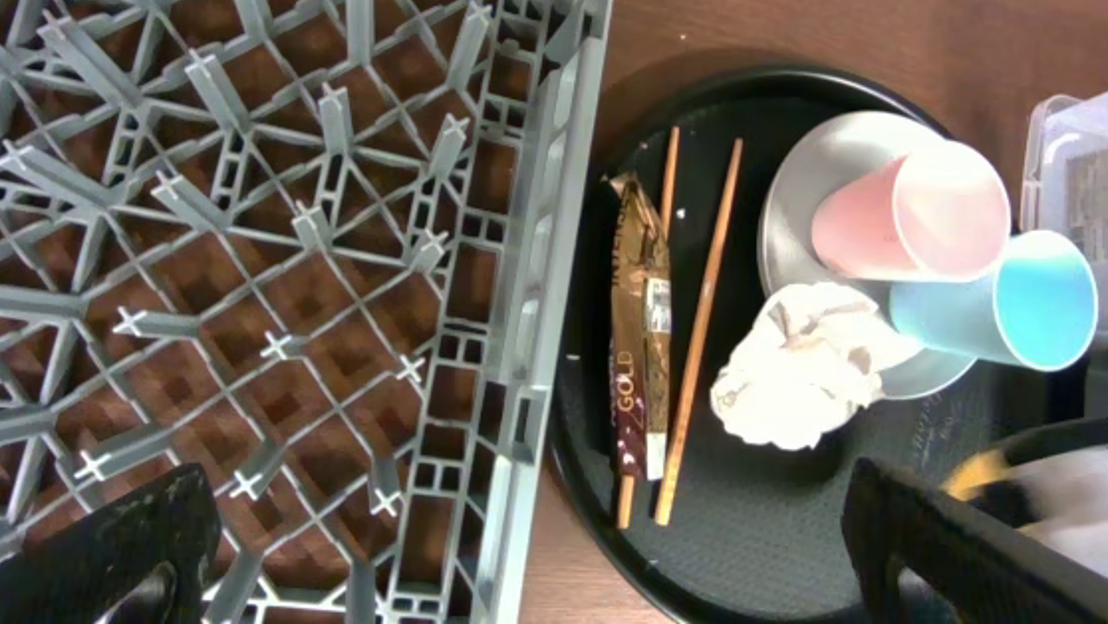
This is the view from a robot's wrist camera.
If a horizontal line sweeps up the photo from its bottom edge, which would it touch first, the white tissue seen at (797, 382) or the pink cup seen at (912, 225)?
1: the white tissue 2: the pink cup
Answer: 1
If a sideways scanning beam hits the white tissue after the small pale blue cup seen at (1017, 316), is it travelling toward the left or right?
1: left 2: right
Answer: 1
Would pushing the small pale blue cup seen at (1017, 316) to the right, as seen from the camera, move it toward the white tissue?
1: no 2: yes
Answer: 1
Working up from the photo's lower edge, would the white tissue be met sooner than the pink cup seen at (912, 225)?
1: yes 2: no
Answer: 1
